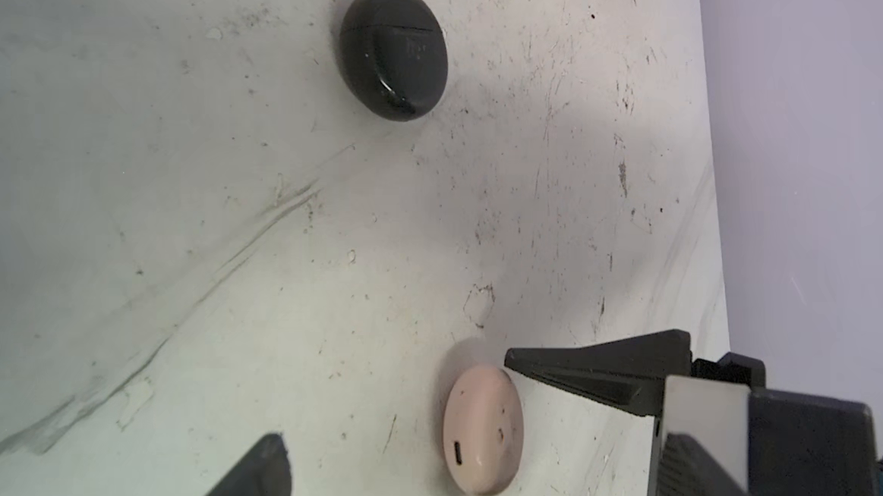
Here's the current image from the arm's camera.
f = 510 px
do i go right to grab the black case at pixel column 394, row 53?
No
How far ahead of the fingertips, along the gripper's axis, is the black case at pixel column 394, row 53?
126 mm
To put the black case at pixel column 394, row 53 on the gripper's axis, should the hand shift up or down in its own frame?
Up
